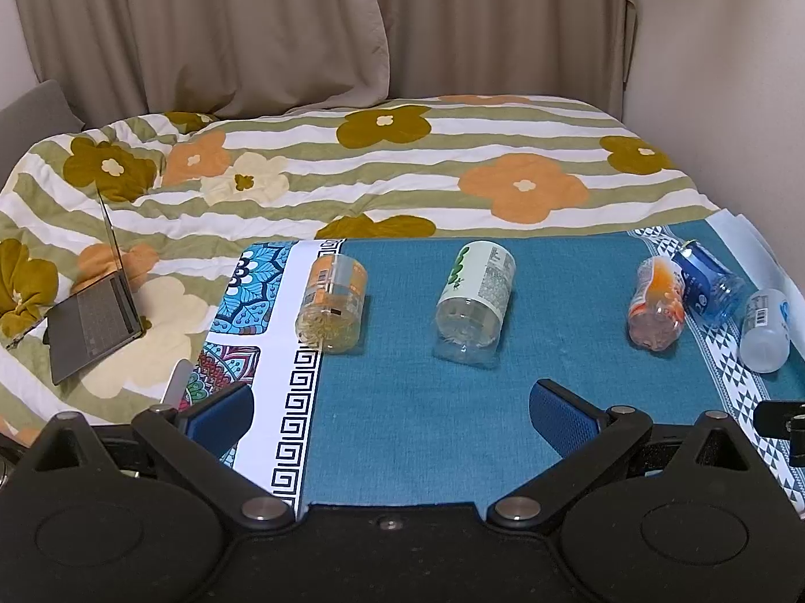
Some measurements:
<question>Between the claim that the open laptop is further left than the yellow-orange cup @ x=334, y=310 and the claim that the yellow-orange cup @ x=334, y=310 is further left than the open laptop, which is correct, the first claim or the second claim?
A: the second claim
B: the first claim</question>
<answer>B</answer>
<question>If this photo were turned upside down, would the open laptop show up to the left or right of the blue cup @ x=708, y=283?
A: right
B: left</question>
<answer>A</answer>
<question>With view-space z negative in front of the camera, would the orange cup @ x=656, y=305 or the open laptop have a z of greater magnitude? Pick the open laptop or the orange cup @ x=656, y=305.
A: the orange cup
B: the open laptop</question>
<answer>B</answer>
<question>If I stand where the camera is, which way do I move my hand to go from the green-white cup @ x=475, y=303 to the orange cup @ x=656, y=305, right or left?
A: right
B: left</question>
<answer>A</answer>
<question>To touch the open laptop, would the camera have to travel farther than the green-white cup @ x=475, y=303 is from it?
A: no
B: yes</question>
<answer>B</answer>
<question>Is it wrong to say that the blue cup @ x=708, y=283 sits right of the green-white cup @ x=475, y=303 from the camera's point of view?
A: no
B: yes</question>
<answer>A</answer>
